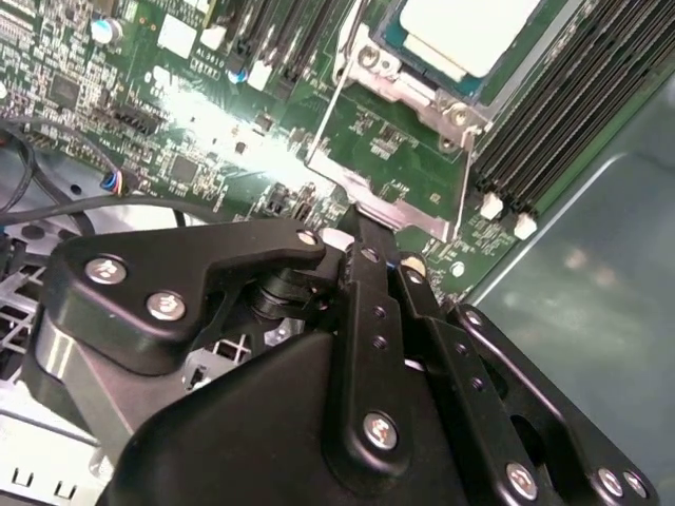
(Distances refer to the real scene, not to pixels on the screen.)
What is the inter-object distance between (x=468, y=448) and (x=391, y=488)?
0.060 ft

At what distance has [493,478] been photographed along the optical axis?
66 millimetres

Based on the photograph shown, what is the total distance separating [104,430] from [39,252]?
206mm

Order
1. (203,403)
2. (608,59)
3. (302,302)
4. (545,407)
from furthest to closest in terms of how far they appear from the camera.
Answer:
(608,59) → (302,302) → (545,407) → (203,403)

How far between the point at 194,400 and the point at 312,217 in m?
0.152

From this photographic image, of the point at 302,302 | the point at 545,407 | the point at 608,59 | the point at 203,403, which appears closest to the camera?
the point at 203,403

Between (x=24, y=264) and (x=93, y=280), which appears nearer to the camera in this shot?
(x=93, y=280)

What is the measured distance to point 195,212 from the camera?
207 mm

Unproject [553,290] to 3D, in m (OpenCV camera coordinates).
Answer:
(0.107, 0.020, 0.204)

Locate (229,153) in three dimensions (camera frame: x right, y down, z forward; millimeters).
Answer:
(-50, -46, 198)

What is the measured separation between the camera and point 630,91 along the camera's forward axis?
178 millimetres

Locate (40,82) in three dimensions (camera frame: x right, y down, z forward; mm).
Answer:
(-130, -74, 182)

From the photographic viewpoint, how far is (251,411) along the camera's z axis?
0.066 metres

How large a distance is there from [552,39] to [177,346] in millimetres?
183

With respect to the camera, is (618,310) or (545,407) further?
(618,310)

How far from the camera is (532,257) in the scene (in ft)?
0.677

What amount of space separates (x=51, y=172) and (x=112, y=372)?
7.68 inches

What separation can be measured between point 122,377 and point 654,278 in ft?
0.754

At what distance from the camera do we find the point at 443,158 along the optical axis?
19.7 cm

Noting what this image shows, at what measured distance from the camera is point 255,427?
6.4 centimetres

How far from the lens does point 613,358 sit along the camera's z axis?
234mm

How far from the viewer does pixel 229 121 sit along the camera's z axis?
19.0 centimetres

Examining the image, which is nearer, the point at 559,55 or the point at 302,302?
the point at 302,302
